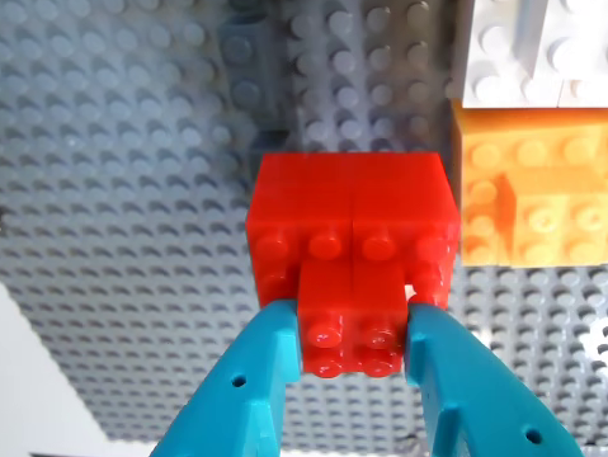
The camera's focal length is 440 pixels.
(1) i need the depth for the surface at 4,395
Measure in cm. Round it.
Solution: I'd say 19 cm.
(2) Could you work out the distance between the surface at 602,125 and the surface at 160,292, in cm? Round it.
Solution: Looks like 12 cm.
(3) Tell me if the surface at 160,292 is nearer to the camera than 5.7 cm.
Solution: no
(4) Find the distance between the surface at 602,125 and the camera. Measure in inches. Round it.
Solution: Approximately 3 in.
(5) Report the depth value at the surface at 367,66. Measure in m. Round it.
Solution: I'd say 0.09 m.
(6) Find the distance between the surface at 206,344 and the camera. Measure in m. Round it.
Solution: Roughly 0.15 m.
